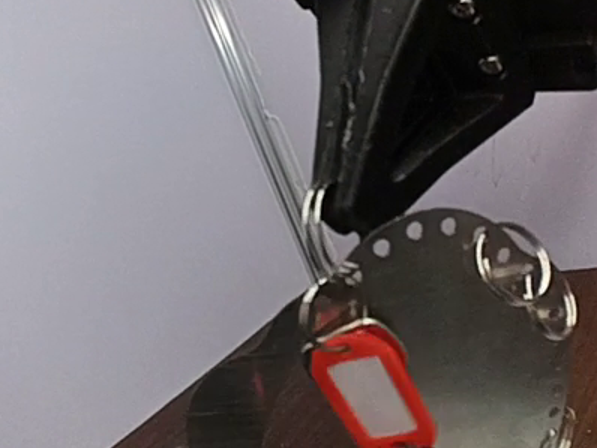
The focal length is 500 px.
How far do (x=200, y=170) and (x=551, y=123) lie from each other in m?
0.58

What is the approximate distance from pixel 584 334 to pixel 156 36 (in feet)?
2.69

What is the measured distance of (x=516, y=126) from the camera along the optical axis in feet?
2.19

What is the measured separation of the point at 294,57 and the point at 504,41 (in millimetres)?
785

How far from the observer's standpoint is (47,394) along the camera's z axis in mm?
628

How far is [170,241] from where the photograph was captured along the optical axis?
81.5 cm

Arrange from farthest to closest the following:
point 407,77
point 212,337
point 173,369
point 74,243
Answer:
1. point 212,337
2. point 173,369
3. point 74,243
4. point 407,77

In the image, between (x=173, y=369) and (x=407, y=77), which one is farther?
(x=173, y=369)

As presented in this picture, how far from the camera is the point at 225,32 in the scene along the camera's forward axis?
92.3cm

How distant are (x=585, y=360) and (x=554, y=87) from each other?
17.21 inches

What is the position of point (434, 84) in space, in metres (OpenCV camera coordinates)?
(0.041, -0.042, 0.146)

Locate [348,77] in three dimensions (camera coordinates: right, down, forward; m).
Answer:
(0.012, -0.036, 0.119)

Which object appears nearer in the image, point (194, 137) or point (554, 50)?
point (554, 50)

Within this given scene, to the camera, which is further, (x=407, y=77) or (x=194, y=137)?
(x=194, y=137)

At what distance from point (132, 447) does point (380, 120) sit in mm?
697

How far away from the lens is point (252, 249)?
3.081 feet

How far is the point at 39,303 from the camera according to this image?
0.65 meters

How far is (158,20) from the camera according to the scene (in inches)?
33.54

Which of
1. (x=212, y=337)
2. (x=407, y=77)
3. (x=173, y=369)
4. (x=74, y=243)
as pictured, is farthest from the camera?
(x=212, y=337)

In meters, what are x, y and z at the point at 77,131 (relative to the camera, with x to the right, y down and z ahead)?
(-0.343, -0.143, 0.722)

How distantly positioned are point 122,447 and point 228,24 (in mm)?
770

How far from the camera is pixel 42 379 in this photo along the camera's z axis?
627mm

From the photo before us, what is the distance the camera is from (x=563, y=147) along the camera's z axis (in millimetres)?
629
